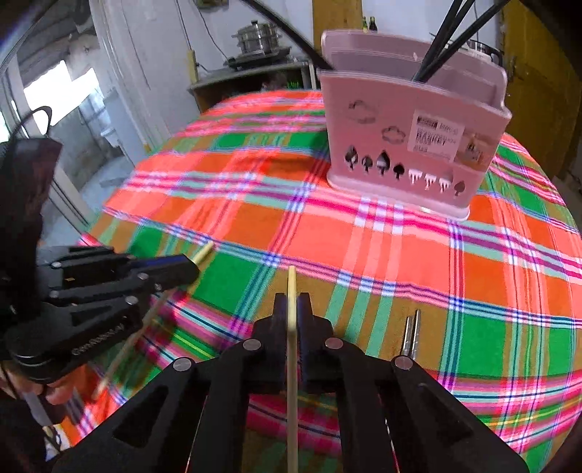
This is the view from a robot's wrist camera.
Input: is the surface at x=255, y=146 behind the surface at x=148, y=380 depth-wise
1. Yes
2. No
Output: 1
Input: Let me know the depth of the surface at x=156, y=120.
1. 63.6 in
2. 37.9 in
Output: 2
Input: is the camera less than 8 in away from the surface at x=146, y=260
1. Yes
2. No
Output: 1
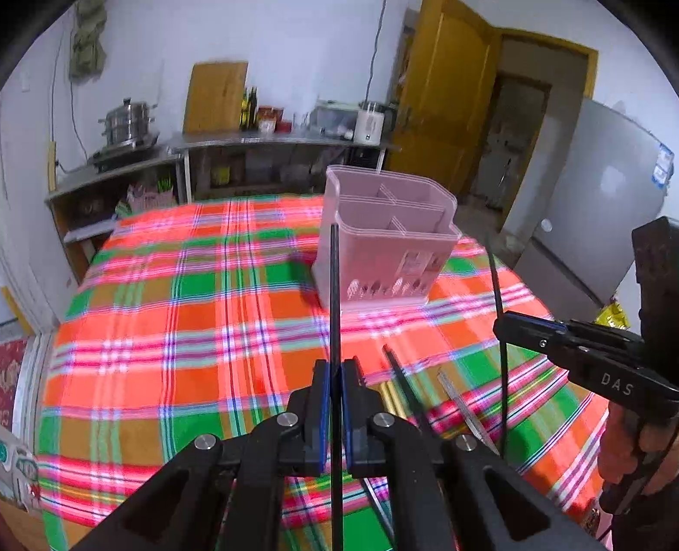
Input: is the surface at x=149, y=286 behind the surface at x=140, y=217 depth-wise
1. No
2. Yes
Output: 1
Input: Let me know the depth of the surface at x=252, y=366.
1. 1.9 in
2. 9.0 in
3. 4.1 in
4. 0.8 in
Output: 2
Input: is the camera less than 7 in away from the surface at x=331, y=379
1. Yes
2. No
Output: 1
